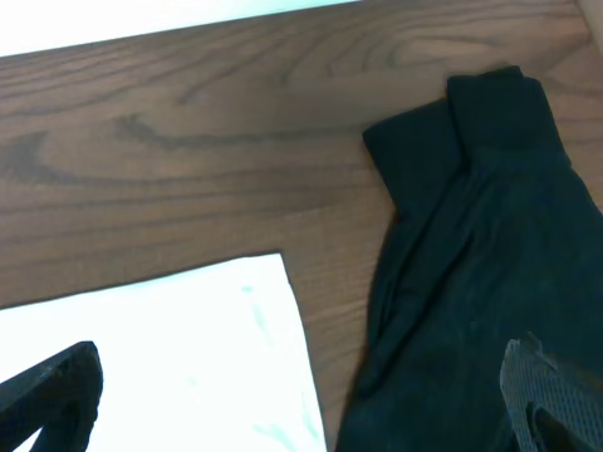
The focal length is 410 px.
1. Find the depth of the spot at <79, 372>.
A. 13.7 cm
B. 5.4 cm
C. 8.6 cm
C
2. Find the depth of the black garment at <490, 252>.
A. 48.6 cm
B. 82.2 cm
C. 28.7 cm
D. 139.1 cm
C
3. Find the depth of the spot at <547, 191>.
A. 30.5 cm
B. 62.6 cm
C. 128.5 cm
A
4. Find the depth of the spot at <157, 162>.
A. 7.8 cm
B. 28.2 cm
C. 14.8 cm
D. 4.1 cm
B
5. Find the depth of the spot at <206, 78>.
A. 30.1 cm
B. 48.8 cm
A
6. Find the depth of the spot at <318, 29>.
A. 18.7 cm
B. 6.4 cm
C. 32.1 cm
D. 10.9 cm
C
